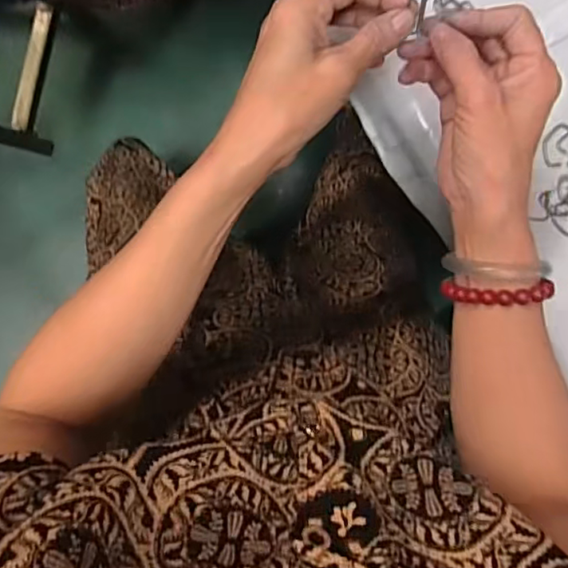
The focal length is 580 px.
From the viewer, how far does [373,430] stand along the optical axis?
0.335 m

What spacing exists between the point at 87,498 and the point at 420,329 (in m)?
0.365

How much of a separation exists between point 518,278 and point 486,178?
0.213 ft

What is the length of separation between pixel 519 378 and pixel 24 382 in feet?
0.964

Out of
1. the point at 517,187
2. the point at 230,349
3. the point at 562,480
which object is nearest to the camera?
the point at 517,187

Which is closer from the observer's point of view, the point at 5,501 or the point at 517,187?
the point at 5,501

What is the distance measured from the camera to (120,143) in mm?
749

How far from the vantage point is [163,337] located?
1.151 feet

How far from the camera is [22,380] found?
1.096ft

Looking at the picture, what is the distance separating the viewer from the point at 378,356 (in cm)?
49.8

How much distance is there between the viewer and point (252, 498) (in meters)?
0.294

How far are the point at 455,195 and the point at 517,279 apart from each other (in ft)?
0.200

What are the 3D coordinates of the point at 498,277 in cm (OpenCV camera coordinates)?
(12.8, -0.5, 34.6)

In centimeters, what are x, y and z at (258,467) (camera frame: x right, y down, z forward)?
(-1.3, 9.4, 30.3)

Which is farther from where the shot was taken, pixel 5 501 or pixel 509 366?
pixel 509 366

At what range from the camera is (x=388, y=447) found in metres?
0.325

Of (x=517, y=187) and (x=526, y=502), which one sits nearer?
(x=517, y=187)

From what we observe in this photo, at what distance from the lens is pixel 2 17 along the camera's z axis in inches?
41.81

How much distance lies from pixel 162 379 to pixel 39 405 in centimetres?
11.8

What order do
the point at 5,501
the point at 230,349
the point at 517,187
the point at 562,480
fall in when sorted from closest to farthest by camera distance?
the point at 5,501, the point at 517,187, the point at 562,480, the point at 230,349

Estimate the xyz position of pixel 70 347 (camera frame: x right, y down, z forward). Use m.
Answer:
(-0.121, 0.035, 0.329)

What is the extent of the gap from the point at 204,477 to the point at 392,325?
0.290 m

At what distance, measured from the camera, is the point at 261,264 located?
583 mm
